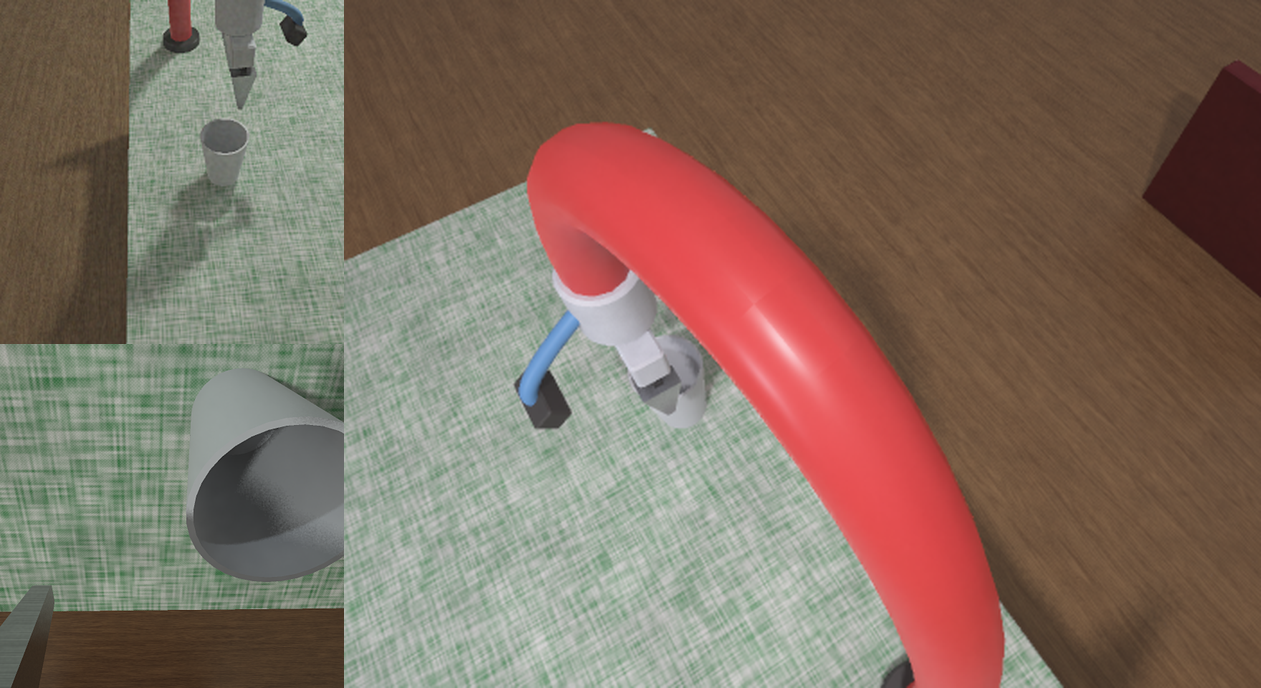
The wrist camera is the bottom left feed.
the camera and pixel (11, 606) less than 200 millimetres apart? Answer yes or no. No.
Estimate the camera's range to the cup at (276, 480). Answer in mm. I'd estimate 240 millimetres.
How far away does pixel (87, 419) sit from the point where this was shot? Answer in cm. Somewhere near 25.3 centimetres.
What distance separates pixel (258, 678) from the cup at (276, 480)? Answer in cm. roughly 139.5 centimetres
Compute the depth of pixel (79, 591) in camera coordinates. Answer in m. Its depth is about 0.338 metres.
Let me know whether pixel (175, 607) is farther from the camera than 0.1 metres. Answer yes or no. Yes.
